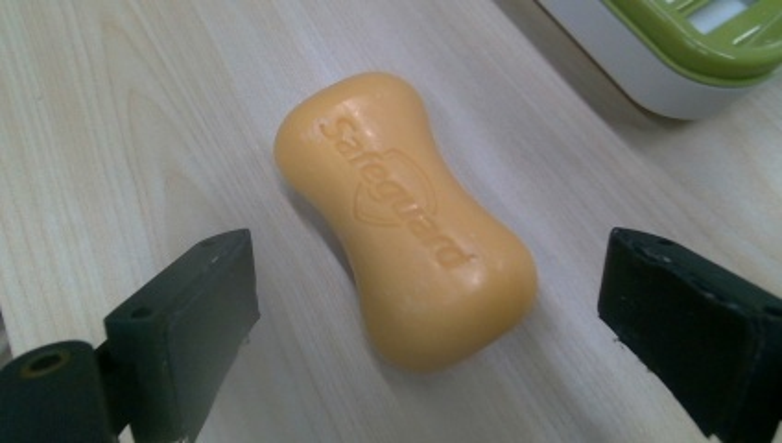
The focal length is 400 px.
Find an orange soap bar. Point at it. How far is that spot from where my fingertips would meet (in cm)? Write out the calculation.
Where the fingertips would meet: at (422, 244), depth ≈ 11.2 cm
Orange soap bar: at (441, 263), depth ≈ 10.3 cm
Ahead = object depth − fingertip depth = 10.3 − 11.2 = -0.9 cm
Right of the fingertips ≈ 0.4 cm
Down from the fingertips ≈ 0.4 cm
Straight-line distance = √(ahead² + right² + down²) = √((-0.9)² + 0.4² + 0.4²) = 1.1 cm
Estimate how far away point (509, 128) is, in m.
0.146
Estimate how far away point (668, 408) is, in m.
0.117
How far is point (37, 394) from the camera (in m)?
0.050
